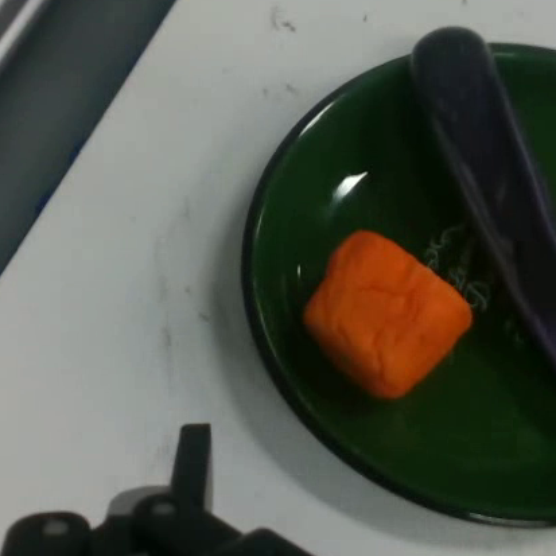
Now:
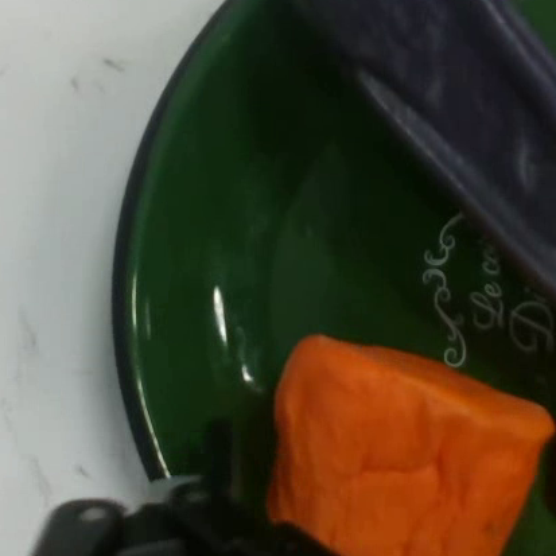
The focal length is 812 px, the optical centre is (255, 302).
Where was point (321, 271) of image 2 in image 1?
[369, 228]
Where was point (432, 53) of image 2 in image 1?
[473, 117]
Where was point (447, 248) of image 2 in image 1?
[444, 241]
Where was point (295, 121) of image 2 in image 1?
[385, 147]
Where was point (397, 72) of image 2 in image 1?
[453, 121]
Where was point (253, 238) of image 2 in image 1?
[339, 198]
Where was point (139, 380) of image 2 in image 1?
[257, 230]
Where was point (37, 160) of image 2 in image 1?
[229, 120]
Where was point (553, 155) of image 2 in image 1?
[516, 186]
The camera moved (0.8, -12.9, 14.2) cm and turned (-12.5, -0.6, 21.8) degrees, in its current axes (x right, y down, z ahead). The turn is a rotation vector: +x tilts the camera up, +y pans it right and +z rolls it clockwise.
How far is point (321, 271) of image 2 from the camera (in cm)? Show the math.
Match in image 1: (369, 228)
Lens distortion: small
With the camera's turn undone = (369, 228) rotated by (12.5, 0.6, -21.8) degrees = (311, 5)
Parallax in y = 5 − 271 = -266 px
Pixels from centre = 5 − 302 = -297 px
Depth = (focal length × move down − pixels from centre × move ahead) / parallax = (812 × (-12.9) − (-297) × 14.2) / (-266) = (-10474.8 − (-4217.4)) / (-266) = -6257.4 / (-266) = 23.5 cm
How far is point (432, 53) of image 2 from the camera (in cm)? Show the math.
Match in image 1: (473, 117)
Lens distortion: small
With the camera's turn undone = (473, 117) rotated by (12.5, 0.6, -21.8) degrees = (374, -158)
Parallax in y = -158 − 53 = -211 px
Pixels from centre = -158 − 302 = -460 px
Depth = (focal length × move down − pixels from centre × move ahead) / parallax = (812 × (-12.9) − (-460) × 14.2) / (-211) = (-10474.8 − (-6532)) / (-211) = -3942.8 / (-211) = 18.7 cm
